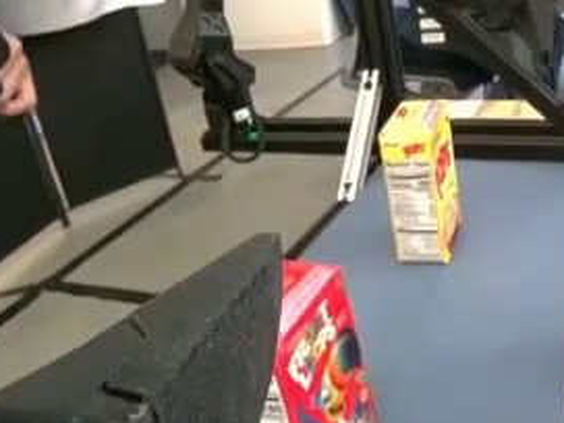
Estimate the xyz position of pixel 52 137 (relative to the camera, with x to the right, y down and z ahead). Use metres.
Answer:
(-0.934, -0.314, 2.914)

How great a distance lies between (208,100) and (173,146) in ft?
7.968

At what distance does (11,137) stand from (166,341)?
2.892 meters

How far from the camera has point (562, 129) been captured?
0.667m

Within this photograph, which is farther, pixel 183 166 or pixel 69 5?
pixel 183 166

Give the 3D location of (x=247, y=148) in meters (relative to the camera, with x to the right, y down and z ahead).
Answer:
(-0.043, -0.086, 0.903)

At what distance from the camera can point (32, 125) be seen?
9.242 ft

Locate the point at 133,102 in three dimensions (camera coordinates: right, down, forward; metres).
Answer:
(-0.652, -0.496, 3.093)

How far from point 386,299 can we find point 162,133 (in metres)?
2.806

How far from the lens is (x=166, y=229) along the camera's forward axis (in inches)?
108.67

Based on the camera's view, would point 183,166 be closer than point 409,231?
No

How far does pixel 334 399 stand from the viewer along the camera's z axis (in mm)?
370

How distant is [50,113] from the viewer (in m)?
2.871

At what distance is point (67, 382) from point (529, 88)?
2.212 ft

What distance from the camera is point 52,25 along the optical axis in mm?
2676

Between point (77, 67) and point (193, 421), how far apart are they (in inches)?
117.83

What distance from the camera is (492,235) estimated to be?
22.86 inches

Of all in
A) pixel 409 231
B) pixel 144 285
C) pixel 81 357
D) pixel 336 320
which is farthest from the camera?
pixel 144 285

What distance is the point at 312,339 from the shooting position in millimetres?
345

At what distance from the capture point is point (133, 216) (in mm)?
2935

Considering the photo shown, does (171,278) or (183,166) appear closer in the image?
(171,278)

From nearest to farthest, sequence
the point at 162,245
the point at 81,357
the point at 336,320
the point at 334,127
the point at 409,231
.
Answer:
the point at 81,357, the point at 336,320, the point at 409,231, the point at 334,127, the point at 162,245

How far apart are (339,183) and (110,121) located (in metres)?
2.469
